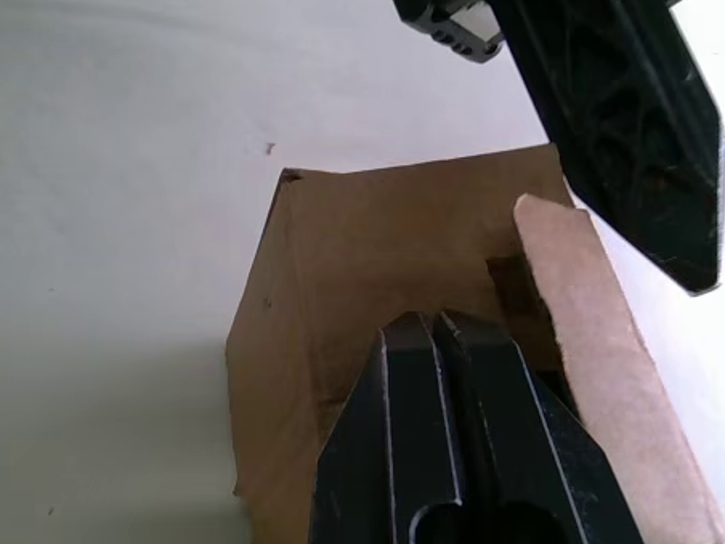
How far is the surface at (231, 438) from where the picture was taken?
About 0.140 metres
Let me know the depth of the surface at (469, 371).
About 0.077 metres
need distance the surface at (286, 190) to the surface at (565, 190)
About 0.055 metres
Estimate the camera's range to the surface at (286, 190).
About 0.116 metres
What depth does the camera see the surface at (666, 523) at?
About 0.077 metres
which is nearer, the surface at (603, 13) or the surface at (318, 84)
The surface at (603, 13)
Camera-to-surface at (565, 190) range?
About 0.125 metres
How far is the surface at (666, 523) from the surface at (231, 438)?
About 0.093 metres
